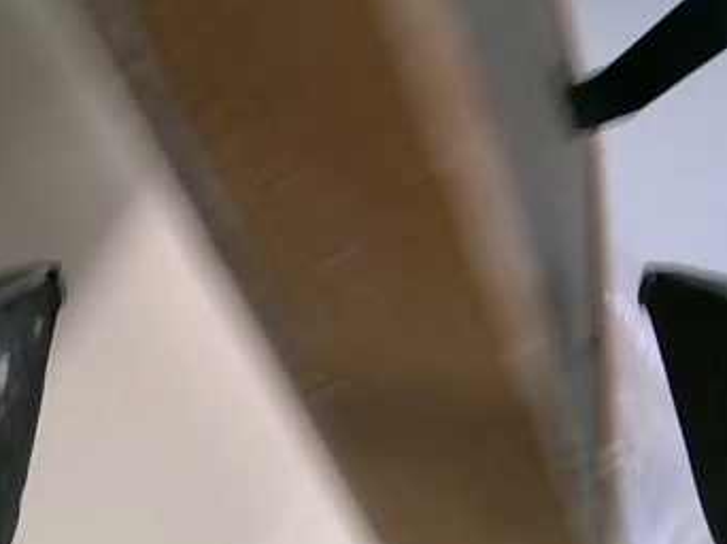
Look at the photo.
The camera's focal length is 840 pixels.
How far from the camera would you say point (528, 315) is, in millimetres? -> 79
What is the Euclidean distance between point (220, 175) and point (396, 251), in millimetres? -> 16
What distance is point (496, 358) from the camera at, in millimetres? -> 78
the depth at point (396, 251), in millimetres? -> 73
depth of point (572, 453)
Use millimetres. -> 91
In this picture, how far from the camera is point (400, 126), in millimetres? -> 66
